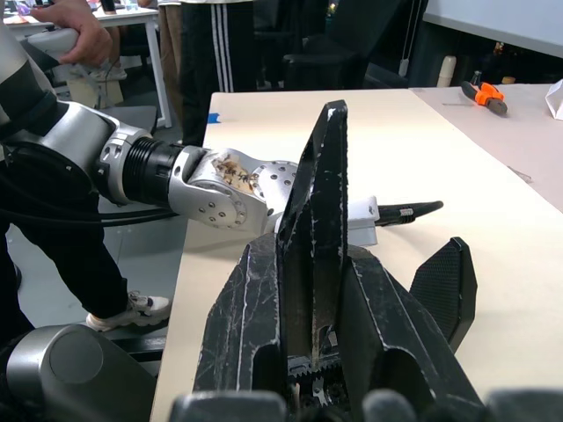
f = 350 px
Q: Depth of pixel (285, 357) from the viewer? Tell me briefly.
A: It's roughly 5.9 cm from the lens.
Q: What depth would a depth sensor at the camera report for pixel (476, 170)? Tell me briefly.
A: Close to 42.5 cm.
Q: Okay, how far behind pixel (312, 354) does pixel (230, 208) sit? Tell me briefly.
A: My estimate is 17.7 cm.
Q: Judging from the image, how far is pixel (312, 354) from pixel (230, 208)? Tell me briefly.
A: Around 18.7 cm, point to point.
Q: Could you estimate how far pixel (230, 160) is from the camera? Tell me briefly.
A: About 26.8 cm.
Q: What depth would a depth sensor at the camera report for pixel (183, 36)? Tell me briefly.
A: 106.2 cm, roughly.
